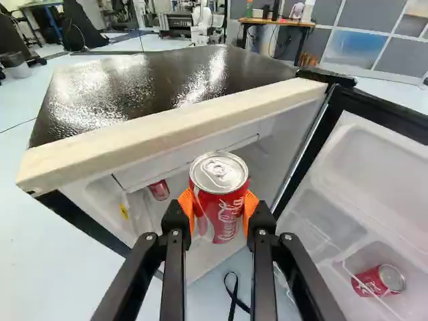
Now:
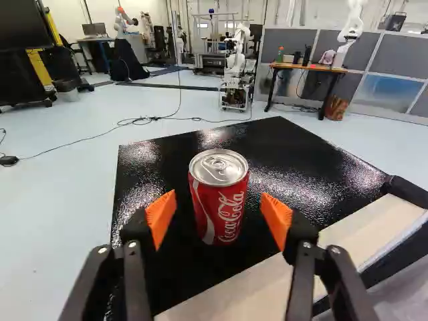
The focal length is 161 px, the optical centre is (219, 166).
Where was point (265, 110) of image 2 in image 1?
hidden
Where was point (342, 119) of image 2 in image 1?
hidden
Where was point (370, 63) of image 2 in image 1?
[338, 18]
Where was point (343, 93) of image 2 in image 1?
[313, 51]
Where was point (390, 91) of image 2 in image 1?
[357, 47]
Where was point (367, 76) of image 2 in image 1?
[335, 32]
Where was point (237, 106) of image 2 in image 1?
hidden
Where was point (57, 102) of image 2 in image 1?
[7, 80]
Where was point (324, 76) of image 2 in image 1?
[294, 32]
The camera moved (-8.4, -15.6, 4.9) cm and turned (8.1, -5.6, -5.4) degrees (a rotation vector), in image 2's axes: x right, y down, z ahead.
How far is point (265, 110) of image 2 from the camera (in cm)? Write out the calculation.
Same point in image 1: hidden, so can't triangulate
Estimated depth: about 290.9 cm
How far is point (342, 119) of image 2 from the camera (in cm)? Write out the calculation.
Same point in image 1: hidden, so can't triangulate
Estimated depth: about 267.8 cm
